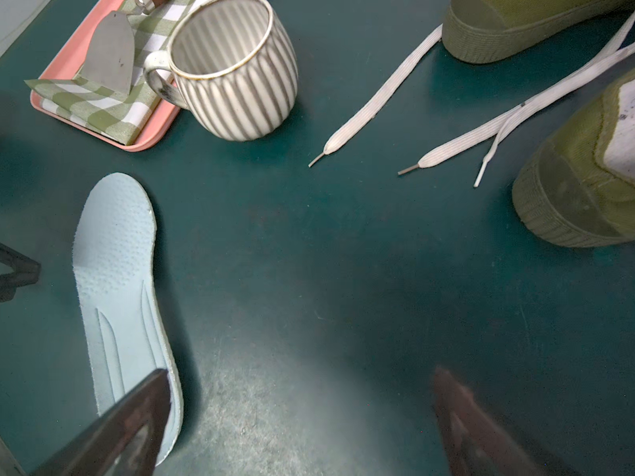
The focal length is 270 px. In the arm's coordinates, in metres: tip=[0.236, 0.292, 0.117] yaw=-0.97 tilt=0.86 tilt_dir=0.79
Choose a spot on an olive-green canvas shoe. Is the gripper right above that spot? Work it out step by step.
Olive-green canvas shoe: at (576, 186)
Going straight down, the gripper lands at: (326, 366)
Offset right in the image ≈ 0.146 m
Offset up in the image ≈ 0.091 m
Image right, in the arm's axes = (cos(yaw), sin(yaw)) = (cos(-0.97), sin(-0.97)) = (0.565, -0.825)
Image up, in the arm's axes = (-sin(yaw), cos(yaw)) = (0.825, 0.565)
Move = offset right × image right + offset up × image up = 0.146 × (0.565, -0.825) + 0.091 × (0.825, 0.565) = (0.158, -0.069) m
New position = tip + move = (0.236, 0.292) + (0.158, -0.069) = (0.394, 0.223) m
Length of the move = √(0.158² + (-0.069)²) = 0.172 m
Lined up (within 0.02 m)? 0.172 ≥ 0.02, so no
